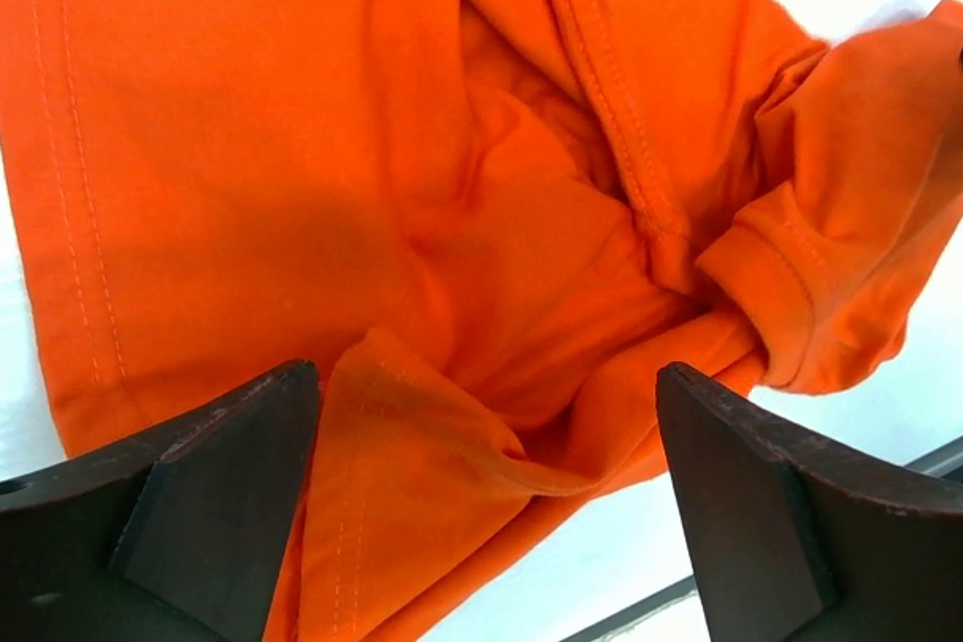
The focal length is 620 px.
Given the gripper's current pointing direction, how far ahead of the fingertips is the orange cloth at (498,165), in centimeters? Roughly 8.0 cm ahead of the tips.
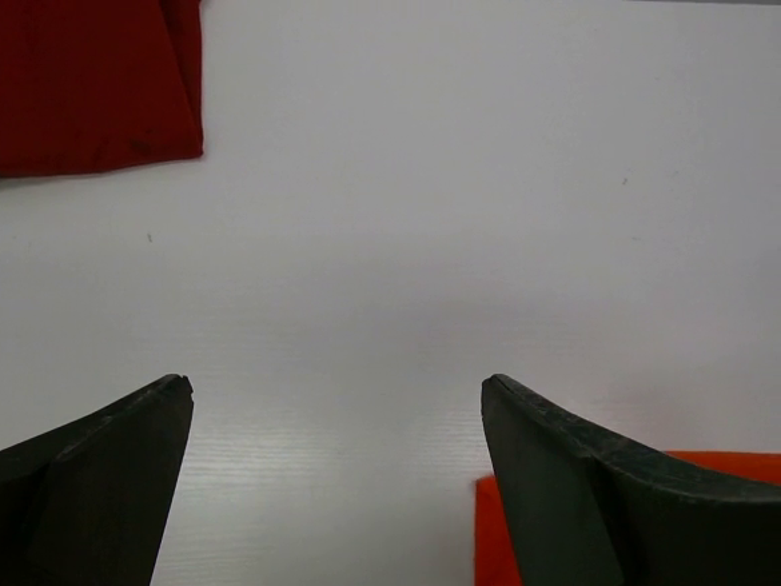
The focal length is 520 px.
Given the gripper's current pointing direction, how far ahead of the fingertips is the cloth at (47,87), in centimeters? Roughly 28.2 cm ahead of the tips.
